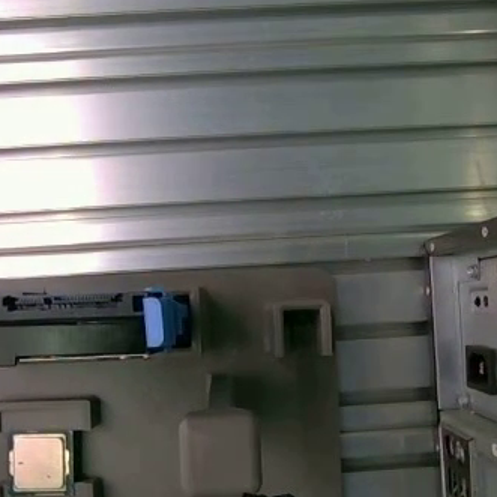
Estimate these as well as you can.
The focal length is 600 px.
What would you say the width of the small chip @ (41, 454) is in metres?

0.034 m.

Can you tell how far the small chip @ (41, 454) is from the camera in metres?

0.335 m.

